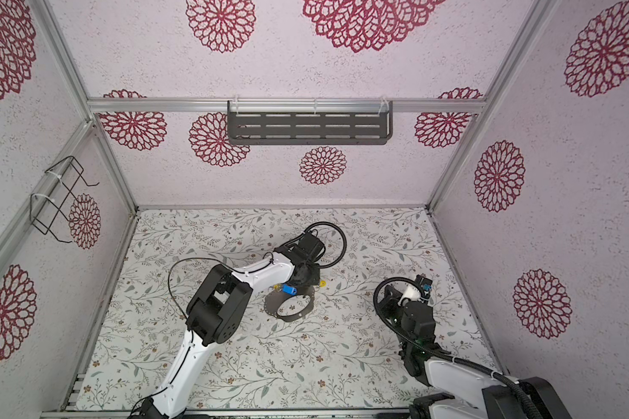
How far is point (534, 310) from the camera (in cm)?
81.2
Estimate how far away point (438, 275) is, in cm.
104.5
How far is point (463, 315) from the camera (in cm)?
95.1
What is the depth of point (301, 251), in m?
0.831
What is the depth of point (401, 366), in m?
0.858
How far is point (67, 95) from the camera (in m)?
0.888
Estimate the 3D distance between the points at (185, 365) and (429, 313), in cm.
51.6
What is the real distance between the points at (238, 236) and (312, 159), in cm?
38.2
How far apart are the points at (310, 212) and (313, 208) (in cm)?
4.1
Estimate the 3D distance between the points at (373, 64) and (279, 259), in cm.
60.8
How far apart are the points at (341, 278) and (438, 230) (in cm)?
49.5
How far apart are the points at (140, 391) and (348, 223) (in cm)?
86.4
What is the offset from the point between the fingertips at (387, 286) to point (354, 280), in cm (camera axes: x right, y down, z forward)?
-5.5, 0.3, 13.7
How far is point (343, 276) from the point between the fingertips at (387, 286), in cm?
17.2
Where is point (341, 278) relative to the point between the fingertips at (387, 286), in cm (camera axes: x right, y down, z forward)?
-9.5, -0.3, 14.4
